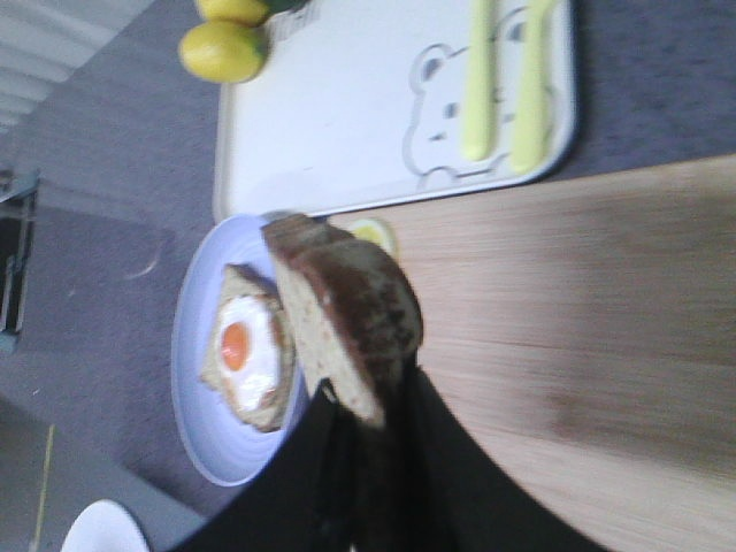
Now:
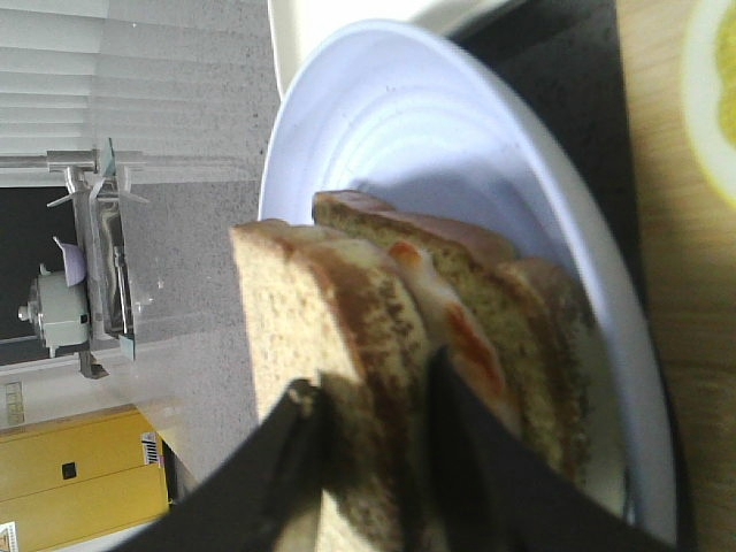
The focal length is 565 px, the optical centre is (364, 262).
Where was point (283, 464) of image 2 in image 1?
on the gripper
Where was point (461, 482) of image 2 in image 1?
on the gripper
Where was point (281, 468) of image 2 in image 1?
on the gripper
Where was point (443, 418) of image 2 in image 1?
on the gripper
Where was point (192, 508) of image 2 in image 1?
on the gripper
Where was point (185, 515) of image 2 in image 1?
on the gripper
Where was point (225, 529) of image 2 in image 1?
on the gripper
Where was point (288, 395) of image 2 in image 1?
on the gripper
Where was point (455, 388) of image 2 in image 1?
on the gripper
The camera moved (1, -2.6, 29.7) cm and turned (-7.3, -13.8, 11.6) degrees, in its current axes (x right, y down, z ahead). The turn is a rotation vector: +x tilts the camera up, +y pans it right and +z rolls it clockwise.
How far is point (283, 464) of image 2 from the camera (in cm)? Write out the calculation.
In image 1: it moves with the camera, so can't triangulate
Depth ~ 8.1 cm
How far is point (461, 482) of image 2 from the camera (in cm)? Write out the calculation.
In image 1: it moves with the camera, so can't triangulate
Depth ~ 8.6 cm
